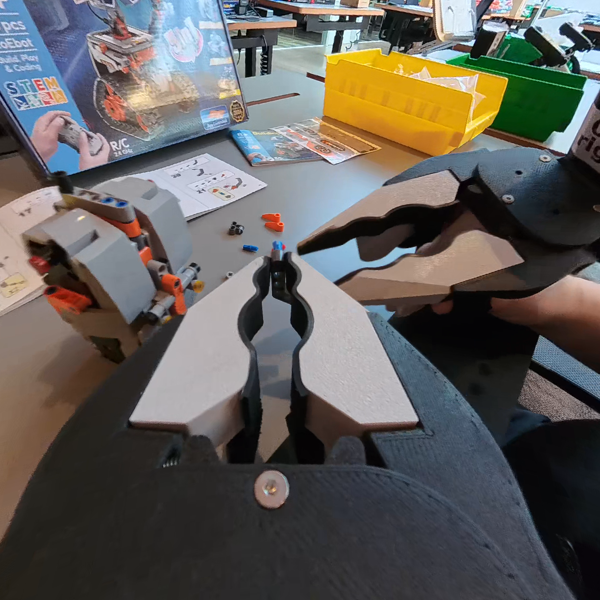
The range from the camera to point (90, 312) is 5.8 inches.
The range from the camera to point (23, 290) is 8.8 inches.
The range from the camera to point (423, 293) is 5.9 inches.
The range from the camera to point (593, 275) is 17.6 inches.
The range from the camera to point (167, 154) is 16.3 inches.
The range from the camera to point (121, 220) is 5.2 inches.
